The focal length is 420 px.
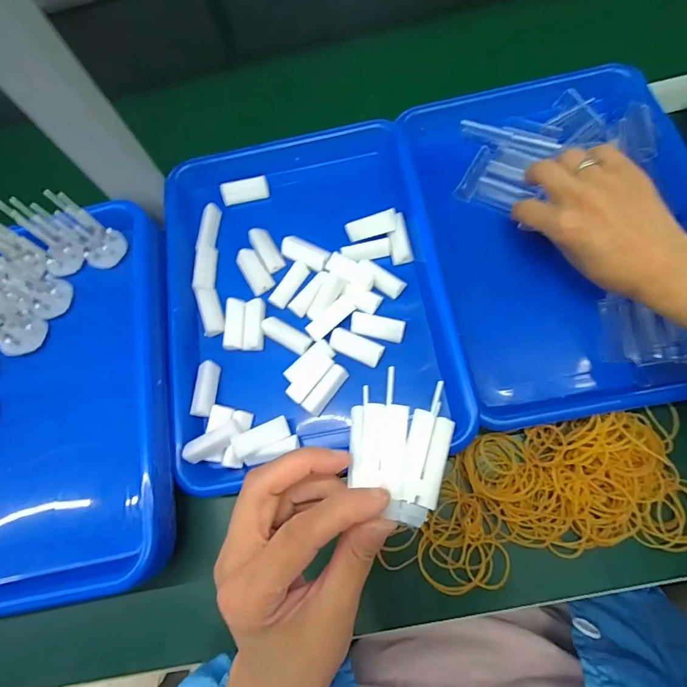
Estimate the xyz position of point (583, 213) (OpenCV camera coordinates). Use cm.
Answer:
(17.7, -9.6, 30.8)

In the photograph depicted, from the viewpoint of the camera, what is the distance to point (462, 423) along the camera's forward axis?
324 millimetres

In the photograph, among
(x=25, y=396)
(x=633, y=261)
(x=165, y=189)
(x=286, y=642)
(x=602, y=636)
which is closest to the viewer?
(x=286, y=642)

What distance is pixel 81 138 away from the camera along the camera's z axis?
0.341m

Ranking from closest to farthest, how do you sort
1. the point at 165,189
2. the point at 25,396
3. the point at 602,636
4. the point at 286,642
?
the point at 286,642, the point at 602,636, the point at 25,396, the point at 165,189

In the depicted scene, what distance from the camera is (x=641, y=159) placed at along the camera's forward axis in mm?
386

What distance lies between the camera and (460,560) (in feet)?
1.020

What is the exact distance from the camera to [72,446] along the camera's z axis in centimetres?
39.8

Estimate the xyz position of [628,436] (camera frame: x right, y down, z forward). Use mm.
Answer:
(206, 67, 300)

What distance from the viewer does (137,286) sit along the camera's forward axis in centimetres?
36.3

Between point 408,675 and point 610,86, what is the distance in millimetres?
544

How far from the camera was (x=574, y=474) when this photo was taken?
306 mm

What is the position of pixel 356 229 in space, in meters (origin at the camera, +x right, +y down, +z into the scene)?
(0.012, -0.109, 0.399)

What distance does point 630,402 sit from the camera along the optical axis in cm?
31.1

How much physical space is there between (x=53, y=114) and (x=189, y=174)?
5.01 inches

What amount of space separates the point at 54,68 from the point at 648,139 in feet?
1.621

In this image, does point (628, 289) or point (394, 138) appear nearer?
point (628, 289)

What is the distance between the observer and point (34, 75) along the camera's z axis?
293 millimetres

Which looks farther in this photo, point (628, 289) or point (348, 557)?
point (628, 289)

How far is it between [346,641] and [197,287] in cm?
30.7

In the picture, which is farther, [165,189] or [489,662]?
[165,189]

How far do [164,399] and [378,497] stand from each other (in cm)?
23.0

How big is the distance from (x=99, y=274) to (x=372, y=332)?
0.273 m
